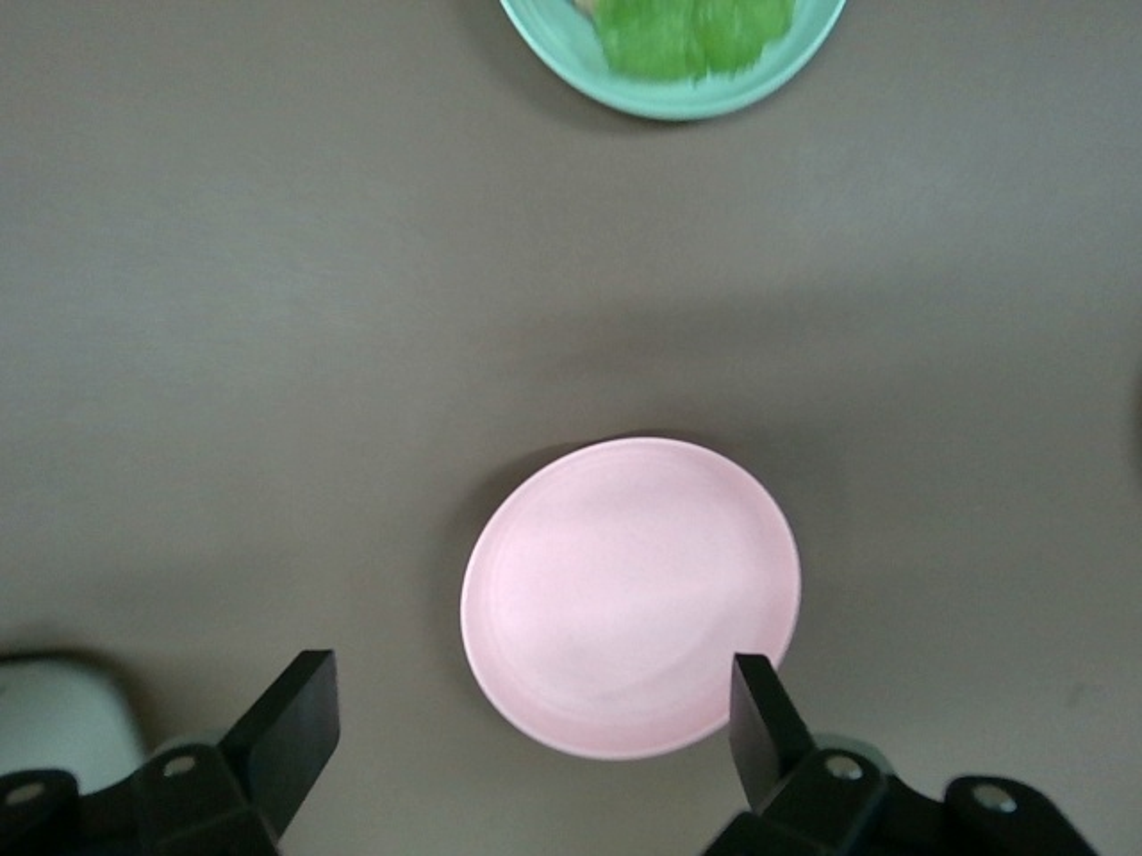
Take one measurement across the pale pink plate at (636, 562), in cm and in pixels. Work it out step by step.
Actual size ≈ 19.9 cm
Edges: (508, 718), (750, 476)
Size in pixels = √((750 - 508)² + (718 - 476)²) = 342 px
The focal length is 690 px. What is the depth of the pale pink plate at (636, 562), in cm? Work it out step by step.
Depth = focal length · actual size / size in pixels = 690 · 19.9 / 342 = 40.1 cm
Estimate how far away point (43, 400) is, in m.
0.343
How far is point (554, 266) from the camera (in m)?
0.367
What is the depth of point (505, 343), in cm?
37.1
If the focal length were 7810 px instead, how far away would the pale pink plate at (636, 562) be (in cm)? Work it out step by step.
Depth = focal length · actual size / size in pixels = 7810 · 19.9 / 342 = 454.4 cm
